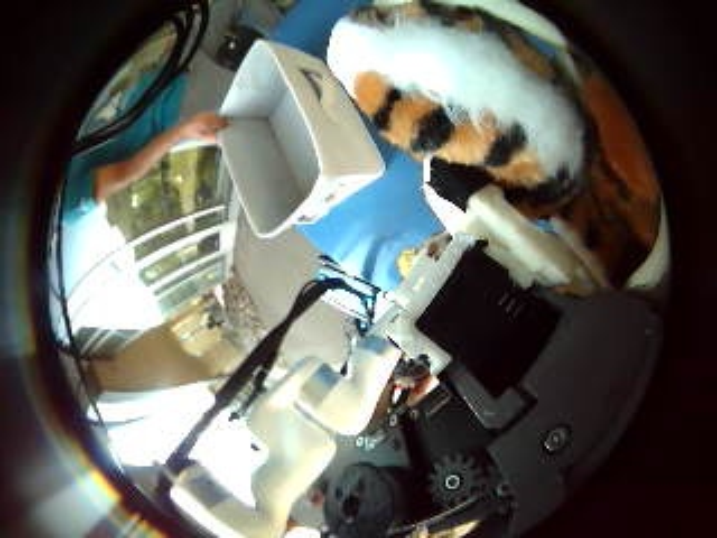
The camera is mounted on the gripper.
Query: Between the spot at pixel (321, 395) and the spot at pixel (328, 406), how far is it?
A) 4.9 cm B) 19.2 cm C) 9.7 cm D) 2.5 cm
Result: D) 2.5 cm
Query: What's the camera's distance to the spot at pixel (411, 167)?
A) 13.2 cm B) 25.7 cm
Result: B) 25.7 cm
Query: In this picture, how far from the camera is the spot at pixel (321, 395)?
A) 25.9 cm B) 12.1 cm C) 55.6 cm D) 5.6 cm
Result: A) 25.9 cm
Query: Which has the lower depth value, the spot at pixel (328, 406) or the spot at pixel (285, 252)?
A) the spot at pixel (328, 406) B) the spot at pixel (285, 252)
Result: A) the spot at pixel (328, 406)
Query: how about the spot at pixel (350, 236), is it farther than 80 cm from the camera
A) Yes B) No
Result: B) No
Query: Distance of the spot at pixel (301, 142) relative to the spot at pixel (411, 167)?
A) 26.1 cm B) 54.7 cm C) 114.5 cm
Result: A) 26.1 cm
